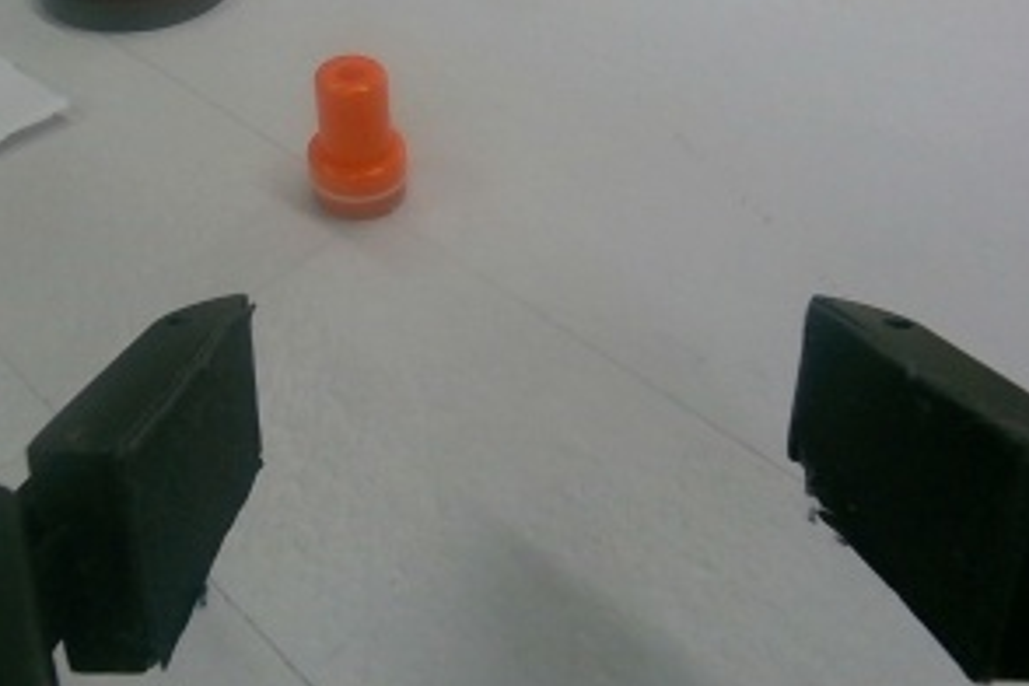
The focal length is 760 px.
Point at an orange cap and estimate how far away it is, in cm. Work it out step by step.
Pixel: (358, 148)
Edge pixels: (357, 57), (357, 218)
Apparent size = 218 - 57 = 161 px
Physical size: about 4.1 cm
Distance from the camera = focal length * physical size / apparent size = 760 * 4.1 / 161 = 19.4 cm
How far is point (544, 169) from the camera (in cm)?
22.0
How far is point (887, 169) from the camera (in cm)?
22.9
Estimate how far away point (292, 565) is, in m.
0.14
